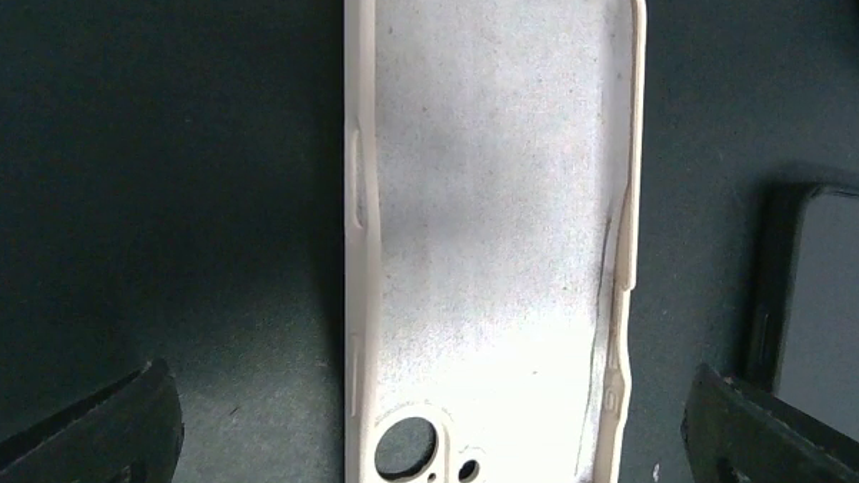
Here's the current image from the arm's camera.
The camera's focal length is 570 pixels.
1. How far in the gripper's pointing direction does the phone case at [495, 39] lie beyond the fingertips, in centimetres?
6.2
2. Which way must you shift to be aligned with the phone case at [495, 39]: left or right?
right
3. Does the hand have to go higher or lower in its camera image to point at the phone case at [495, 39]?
up
